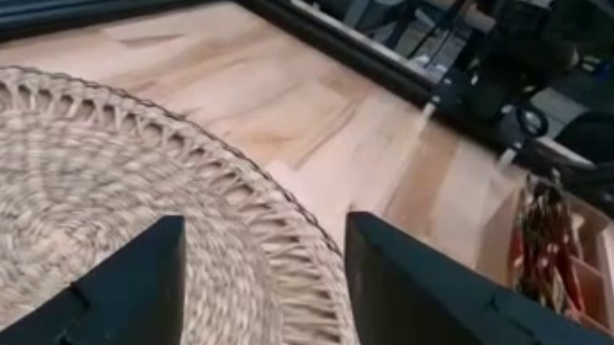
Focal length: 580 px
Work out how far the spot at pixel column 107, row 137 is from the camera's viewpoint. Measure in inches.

15.3 in

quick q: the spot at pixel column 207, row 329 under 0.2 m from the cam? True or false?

False

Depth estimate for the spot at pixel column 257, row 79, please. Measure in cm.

60.7 cm

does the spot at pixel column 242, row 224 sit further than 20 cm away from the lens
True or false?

True

